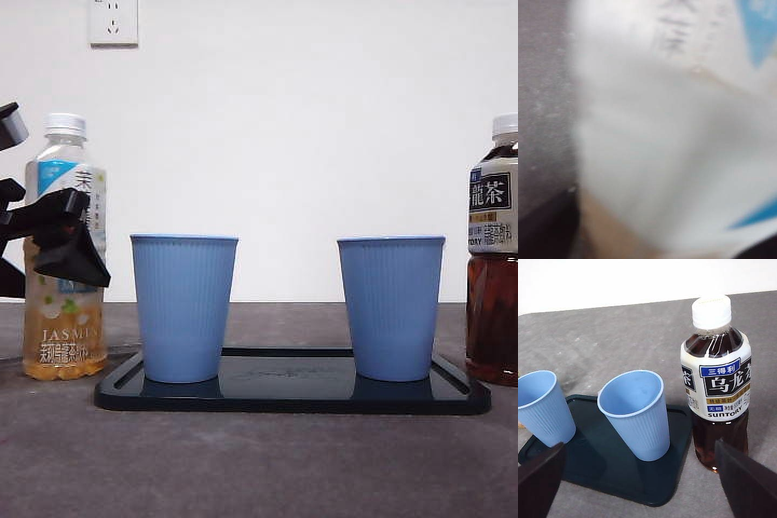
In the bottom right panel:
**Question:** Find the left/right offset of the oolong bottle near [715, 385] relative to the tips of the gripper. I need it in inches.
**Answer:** Looks like 2.6 inches to the right.

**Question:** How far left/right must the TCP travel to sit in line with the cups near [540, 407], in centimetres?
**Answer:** Maybe 13.3 centimetres to the left.

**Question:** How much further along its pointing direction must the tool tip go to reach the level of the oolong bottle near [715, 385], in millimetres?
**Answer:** That'd be 100 millimetres.

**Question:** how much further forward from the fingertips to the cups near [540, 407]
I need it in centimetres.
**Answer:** Around 19.4 centimetres forward.

